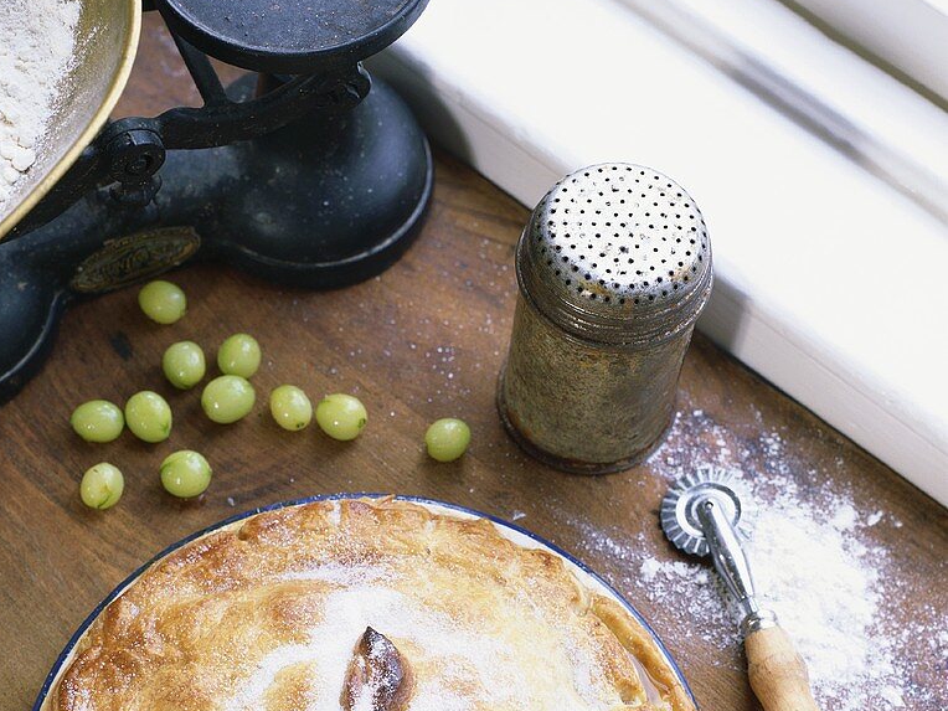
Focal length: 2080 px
From where the picture was taken, the pastry wheel cutter is about 76.5 centimetres away.
The metal sugar shaker sits 73.9 centimetres from the camera.
The real-world distance between the spot at x=235, y=31 and the perforated shaker lid at x=617, y=256 is approximately 15.8 centimetres.
The scene depth at the perforated shaker lid is 73.7 centimetres.
The straight-line distance between the spot at x=583, y=103 and the pastry wheel cutter at x=781, y=694 is 26.6 centimetres.
The photo places the spot at x=235, y=31 at a depth of 74.3 centimetres.
The spot at x=220, y=469 sits 83.5 centimetres from the camera.
